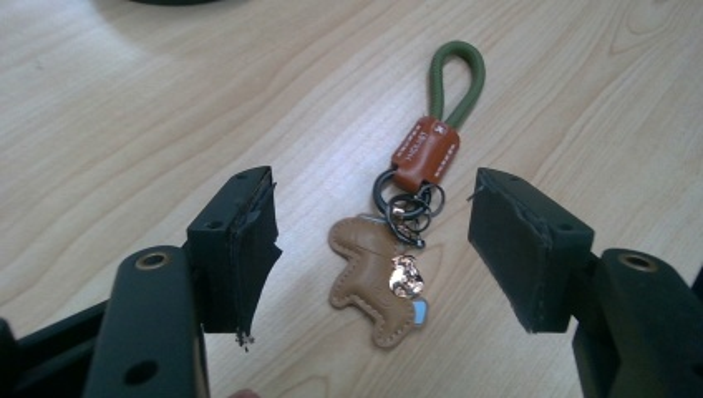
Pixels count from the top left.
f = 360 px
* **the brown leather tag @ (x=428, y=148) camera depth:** 18 cm
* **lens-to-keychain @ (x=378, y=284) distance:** 15 cm
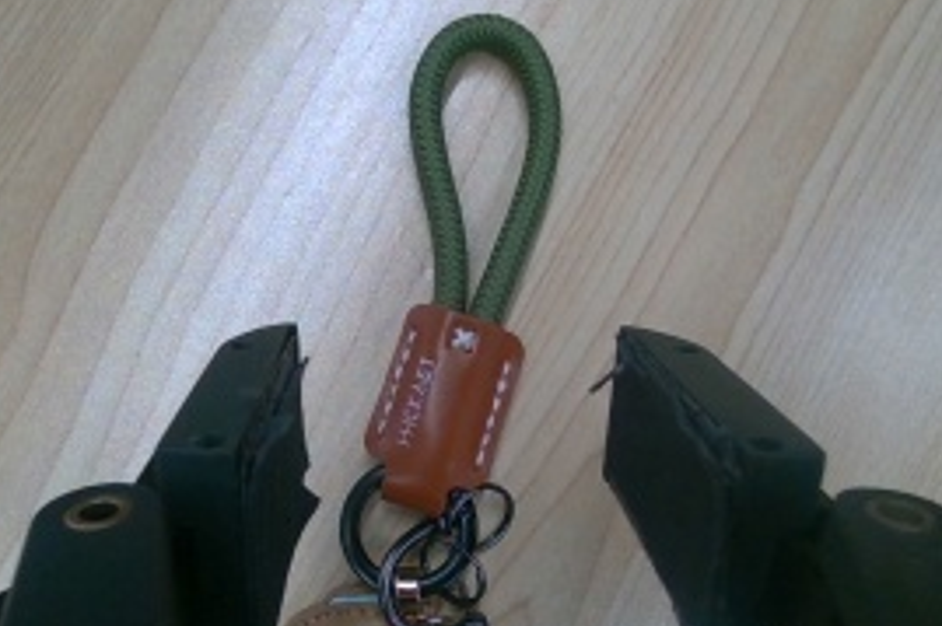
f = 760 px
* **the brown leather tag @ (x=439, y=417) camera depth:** 15 cm
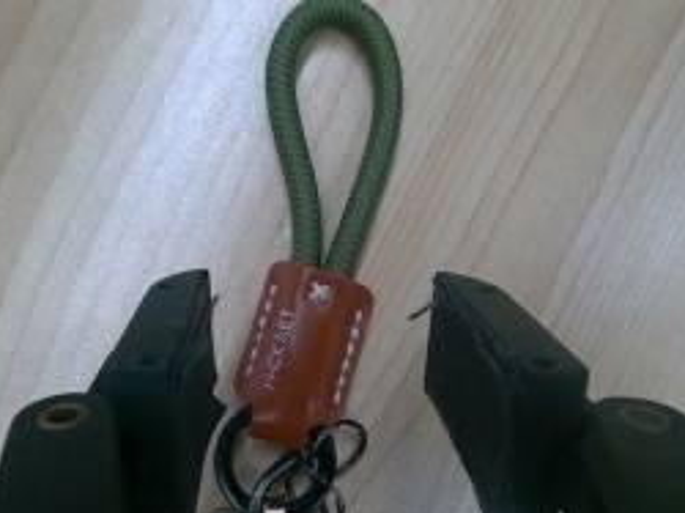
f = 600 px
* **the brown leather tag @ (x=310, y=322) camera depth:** 13 cm
